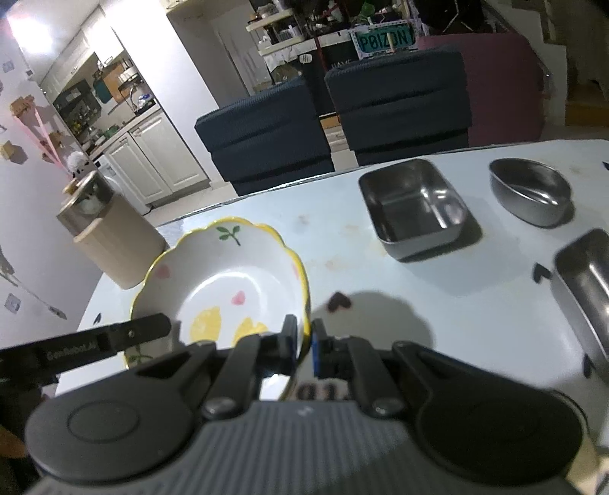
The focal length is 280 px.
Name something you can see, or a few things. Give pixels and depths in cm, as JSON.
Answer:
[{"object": "rectangular steel tray", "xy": [415, 206], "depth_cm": 37.8}]

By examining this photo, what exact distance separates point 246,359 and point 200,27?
2.391 m

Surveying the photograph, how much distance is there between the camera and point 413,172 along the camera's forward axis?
1.229ft

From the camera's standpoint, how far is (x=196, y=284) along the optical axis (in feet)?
0.703

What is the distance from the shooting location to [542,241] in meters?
0.264

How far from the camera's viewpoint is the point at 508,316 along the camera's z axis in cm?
23.6

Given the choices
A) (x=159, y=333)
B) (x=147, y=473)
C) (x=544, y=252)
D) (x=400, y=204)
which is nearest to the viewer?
(x=147, y=473)

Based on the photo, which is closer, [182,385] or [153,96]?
[182,385]

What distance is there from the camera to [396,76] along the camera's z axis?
1.992 feet

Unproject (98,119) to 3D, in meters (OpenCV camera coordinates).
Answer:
(-2.303, -1.547, 2.234)

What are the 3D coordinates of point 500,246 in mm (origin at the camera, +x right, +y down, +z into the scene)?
(239, -15, 288)

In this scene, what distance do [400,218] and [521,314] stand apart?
20.6 centimetres

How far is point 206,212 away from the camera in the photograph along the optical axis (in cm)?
58.4

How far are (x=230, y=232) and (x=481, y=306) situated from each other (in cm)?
25.8

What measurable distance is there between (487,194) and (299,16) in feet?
5.907

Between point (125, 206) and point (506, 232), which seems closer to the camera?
point (506, 232)

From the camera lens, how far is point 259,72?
192.3 cm

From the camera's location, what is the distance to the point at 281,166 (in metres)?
0.884
